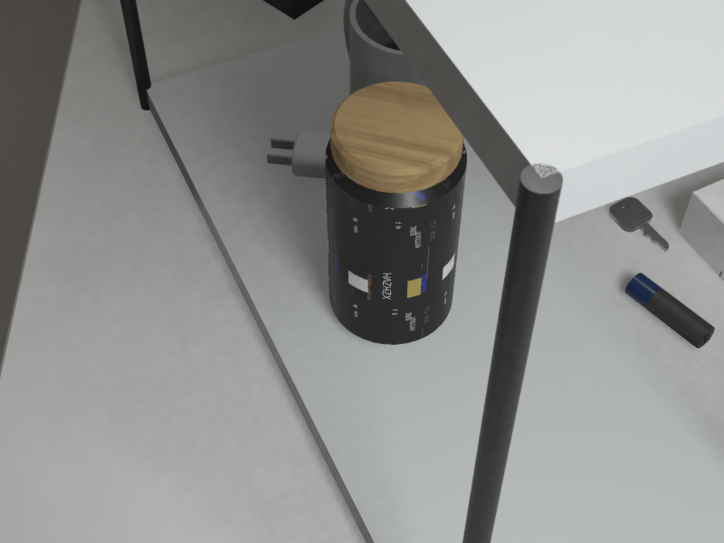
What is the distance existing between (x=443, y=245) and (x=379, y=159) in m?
0.065

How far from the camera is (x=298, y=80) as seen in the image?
725 millimetres

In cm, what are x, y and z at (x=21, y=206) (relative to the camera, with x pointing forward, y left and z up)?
(170.4, 50.0, 9.5)

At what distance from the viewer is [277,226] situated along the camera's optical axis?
64.9 centimetres

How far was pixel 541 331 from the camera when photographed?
1.981 ft

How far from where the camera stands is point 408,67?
584mm

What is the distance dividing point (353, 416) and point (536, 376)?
95 millimetres

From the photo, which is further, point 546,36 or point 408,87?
point 408,87

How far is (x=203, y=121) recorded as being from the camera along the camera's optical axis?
70.1 cm

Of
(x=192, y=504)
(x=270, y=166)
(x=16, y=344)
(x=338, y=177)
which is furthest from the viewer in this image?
(x=270, y=166)

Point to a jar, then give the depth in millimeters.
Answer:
[393,212], 513 millimeters

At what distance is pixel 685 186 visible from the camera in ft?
2.270

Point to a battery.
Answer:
[670, 310]

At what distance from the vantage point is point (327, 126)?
69.9 centimetres

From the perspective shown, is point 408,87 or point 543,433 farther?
point 543,433

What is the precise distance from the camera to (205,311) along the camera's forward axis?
0.632 meters

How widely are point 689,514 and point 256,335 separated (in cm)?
23.8

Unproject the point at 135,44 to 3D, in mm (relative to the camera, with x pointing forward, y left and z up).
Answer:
(690, 135, 135)

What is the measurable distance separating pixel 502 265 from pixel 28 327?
25.8cm
